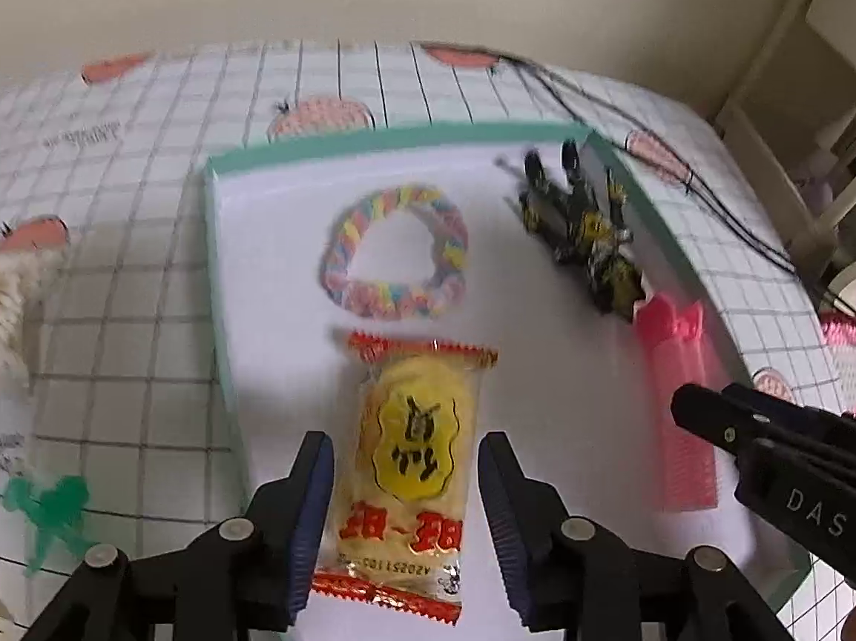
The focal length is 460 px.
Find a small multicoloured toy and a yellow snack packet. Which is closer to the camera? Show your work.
Small multicoloured toy: at (369, 299), depth ≈ 19.6 cm
Yellow snack packet: at (397, 506), depth ≈ 13.8 cm
Compare the depths: 13.8 < 19.6
Closer to the camera: yellow snack packet
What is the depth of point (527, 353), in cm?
20.0
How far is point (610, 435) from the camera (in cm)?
18.6
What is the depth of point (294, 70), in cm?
28.8
